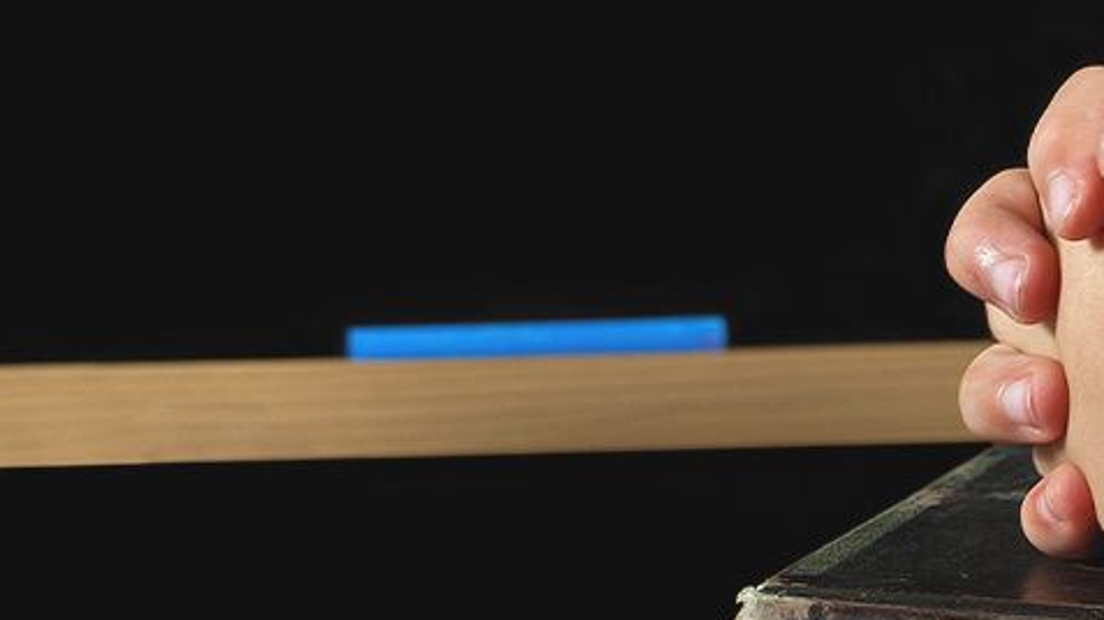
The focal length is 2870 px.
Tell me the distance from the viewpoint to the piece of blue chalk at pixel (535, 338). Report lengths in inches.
The camera is 23.8 inches from the piece of blue chalk at pixel (535, 338).
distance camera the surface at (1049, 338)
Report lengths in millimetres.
Around 433 millimetres.
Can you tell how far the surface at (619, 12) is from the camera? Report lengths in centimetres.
Looks like 60.8 centimetres.
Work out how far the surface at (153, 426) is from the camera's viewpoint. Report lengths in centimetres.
Estimated at 56.9 centimetres.
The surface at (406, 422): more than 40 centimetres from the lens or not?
Yes.
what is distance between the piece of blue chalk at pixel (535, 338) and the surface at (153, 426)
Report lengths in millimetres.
It's about 82 millimetres.
